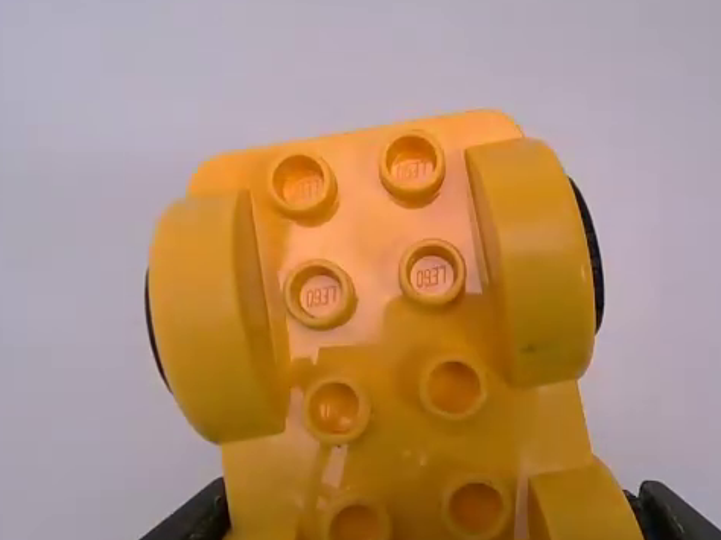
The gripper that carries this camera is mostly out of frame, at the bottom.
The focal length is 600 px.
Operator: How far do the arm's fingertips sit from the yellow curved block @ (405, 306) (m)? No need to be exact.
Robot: 0.04 m.
